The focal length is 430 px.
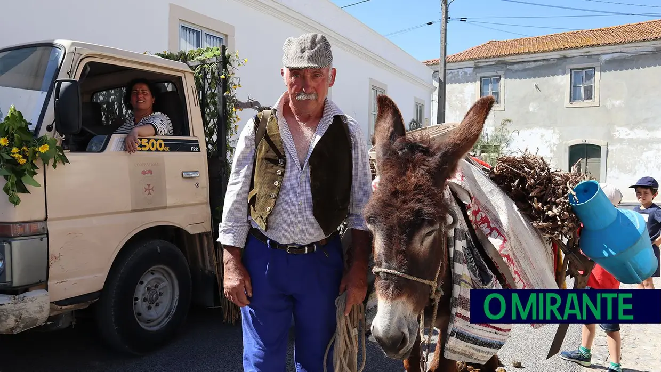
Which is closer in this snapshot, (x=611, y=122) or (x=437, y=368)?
(x=437, y=368)

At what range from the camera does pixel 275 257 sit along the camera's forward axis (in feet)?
6.87

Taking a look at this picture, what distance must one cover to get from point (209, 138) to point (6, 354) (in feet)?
8.32

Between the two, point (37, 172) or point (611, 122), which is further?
point (611, 122)

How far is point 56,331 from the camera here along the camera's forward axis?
4211 millimetres

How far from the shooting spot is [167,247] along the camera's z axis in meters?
3.81

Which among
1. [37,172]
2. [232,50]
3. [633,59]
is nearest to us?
[37,172]

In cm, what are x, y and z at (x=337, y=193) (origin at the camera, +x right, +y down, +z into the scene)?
(3, 4, 208)

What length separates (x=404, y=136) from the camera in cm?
211

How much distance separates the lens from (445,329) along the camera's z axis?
7.73ft

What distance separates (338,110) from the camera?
2.22 meters

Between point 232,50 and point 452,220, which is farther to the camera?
point 232,50

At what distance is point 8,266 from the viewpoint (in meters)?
2.75

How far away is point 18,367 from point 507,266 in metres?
3.69

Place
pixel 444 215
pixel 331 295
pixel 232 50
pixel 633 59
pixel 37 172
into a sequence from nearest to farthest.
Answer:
1. pixel 444 215
2. pixel 331 295
3. pixel 37 172
4. pixel 232 50
5. pixel 633 59

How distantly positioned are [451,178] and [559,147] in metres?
22.0

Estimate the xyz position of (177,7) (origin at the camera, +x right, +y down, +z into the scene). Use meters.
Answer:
(-2.54, -2.98, 7.21)

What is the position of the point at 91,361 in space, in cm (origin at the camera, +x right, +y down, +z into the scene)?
(-195, 144, 354)

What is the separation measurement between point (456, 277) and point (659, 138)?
22222 mm

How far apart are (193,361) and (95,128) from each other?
94.3 inches

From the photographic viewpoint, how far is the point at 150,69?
383cm

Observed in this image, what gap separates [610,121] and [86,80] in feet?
73.2

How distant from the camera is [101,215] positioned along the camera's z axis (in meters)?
3.27
